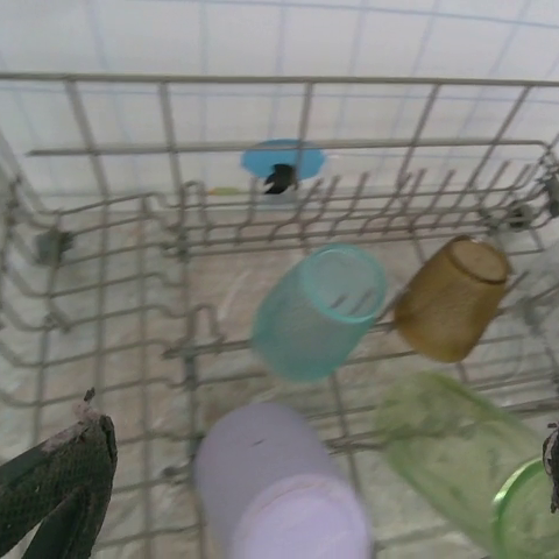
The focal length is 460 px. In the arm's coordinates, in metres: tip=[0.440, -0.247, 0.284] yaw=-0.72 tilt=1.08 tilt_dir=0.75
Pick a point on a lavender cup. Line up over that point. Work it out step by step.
Lavender cup: at (278, 489)
Going straight down, the gripper lands at: (284, 509)
Offset right in the picture ≈ -0.002 m
Offset up in the picture ≈ 0.007 m
Picture right, in the arm's axes = (cos(yaw), sin(yaw)) = (cos(-0.72), sin(-0.72)) = (0.752, -0.659)
Picture up, in the arm's axes = (-sin(yaw), cos(yaw)) = (0.659, 0.752)
Move = offset right · picture right + offset up · picture up = -0.002 · (0.752, -0.659) + 0.007 · (0.659, 0.752) = (0.003, 0.007) m
Target = tip + move = (0.440, -0.247) + (0.003, 0.007) = (0.443, -0.240) m
Distance to move = √(0.003² + 0.007²) = 0.008 m
Lined up before moving (within 0.02 m)? 0.008 < 0.02, so yes
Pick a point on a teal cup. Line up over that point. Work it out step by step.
Teal cup: at (317, 309)
Going straight down, the gripper lands at: (284, 509)
Offset right in the picture ≈ 0.016 m
Offset up in the picture ≈ 0.108 m
Picture right, in the arm's axes = (cos(yaw), sin(yaw)) = (cos(-0.72), sin(-0.72)) = (0.752, -0.659)
Picture up, in the arm's axes = (-sin(yaw), cos(yaw)) = (0.659, 0.752)
Move = offset right · picture right + offset up · picture up = 0.016 · (0.752, -0.659) + 0.108 · (0.659, 0.752) = (0.083, 0.071) m
Target = tip + move = (0.440, -0.247) + (0.083, 0.071) = (0.523, -0.176) m
Distance to move = √(0.083² + 0.071²) = 0.109 m
Lined up before moving (within 0.02 m)? 0.109 ≥ 0.02, so no
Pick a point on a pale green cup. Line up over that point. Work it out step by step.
Pale green cup: at (459, 450)
Going straight down, the gripper lands at: (284, 509)
Offset right in the picture ≈ 0.098 m
Offset up in the picture ≈ 0.035 m
Picture right, in the arm's axes = (cos(yaw), sin(yaw)) = (cos(-0.72), sin(-0.72)) = (0.752, -0.659)
Picture up, in the arm's axes = (-sin(yaw), cos(yaw)) = (0.659, 0.752)
Move = offset right · picture right + offset up · picture up = 0.098 · (0.752, -0.659) + 0.035 · (0.659, 0.752) = (0.097, -0.038) m
Target = tip + move = (0.440, -0.247) + (0.097, -0.038) = (0.537, -0.285) m
Distance to move = √(0.097² + (-0.038)²) = 0.104 m
Lined up before moving (within 0.02 m)? 0.104 ≥ 0.02, so no
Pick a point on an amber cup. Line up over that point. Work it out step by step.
Amber cup: at (452, 297)
Going straight down, the gripper lands at: (284, 509)
Offset right in the picture ≈ 0.116 m
Offset up in the picture ≈ 0.143 m
Picture right, in the arm's axes = (cos(yaw), sin(yaw)) = (cos(-0.72), sin(-0.72)) = (0.752, -0.659)
Picture up, in the arm's axes = (-sin(yaw), cos(yaw)) = (0.659, 0.752)
Move = offset right · picture right + offset up · picture up = 0.116 · (0.752, -0.659) + 0.143 · (0.659, 0.752) = (0.181, 0.031) m
Target = tip + move = (0.440, -0.247) + (0.181, 0.031) = (0.621, -0.216) m
Distance to move = √(0.181² + 0.031²) = 0.184 m
Lined up before moving (within 0.02 m)? 0.184 ≥ 0.02, so no
